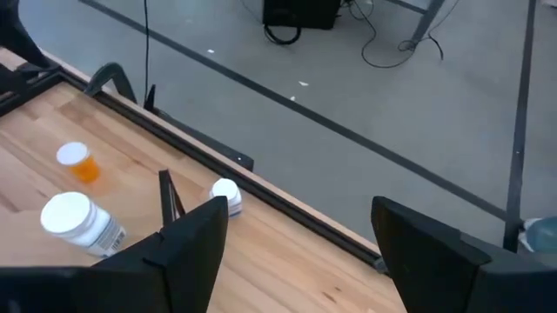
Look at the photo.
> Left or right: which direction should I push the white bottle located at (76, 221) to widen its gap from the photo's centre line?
left
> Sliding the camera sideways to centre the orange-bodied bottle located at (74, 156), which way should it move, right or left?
left
